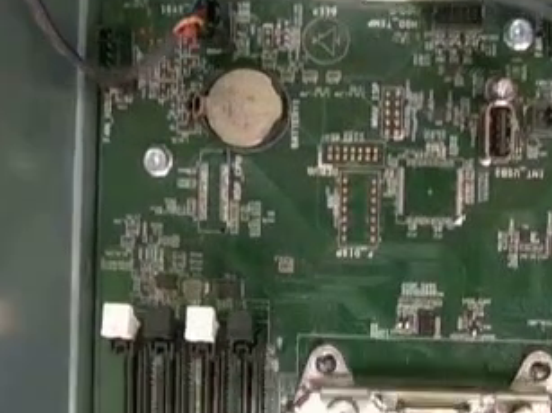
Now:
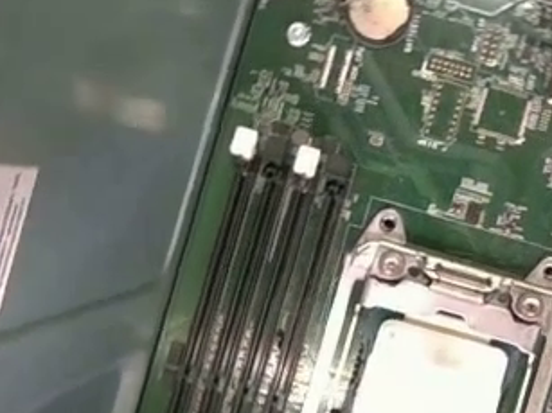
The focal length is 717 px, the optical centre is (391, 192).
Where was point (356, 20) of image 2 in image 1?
[221, 128]
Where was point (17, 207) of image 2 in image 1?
out of view
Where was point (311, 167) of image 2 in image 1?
[207, 333]
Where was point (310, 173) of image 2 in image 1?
[208, 338]
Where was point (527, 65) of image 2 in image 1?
[444, 126]
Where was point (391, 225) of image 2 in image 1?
[331, 363]
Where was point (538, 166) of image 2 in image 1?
[490, 245]
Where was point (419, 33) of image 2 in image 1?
[303, 121]
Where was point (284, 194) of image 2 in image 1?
[192, 364]
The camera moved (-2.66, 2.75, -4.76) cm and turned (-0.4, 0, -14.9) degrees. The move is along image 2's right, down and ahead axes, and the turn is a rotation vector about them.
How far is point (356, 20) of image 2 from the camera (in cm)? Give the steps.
Match in image 1: (221, 128)
Lens distortion: small
Without the rotation = (221, 128) rotated by (0.4, 0, 14.9) degrees = (244, 81)
Shift in x = 244 - 356 = -112 px
Pixels from centre = 244 - 391 = -147 px
Depth = (focal length * move right - pixels from centre * move ahead) / shift = (717 * (-2.66) - (-147) * (-4.76)) / (-112) = (-1907.22 - 699.72) / (-112) = -2606.94 / (-112) = 23.3 cm
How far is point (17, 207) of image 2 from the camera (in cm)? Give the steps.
Match in image 1: out of view, so can't triangulate
Depth: about 13.4 cm
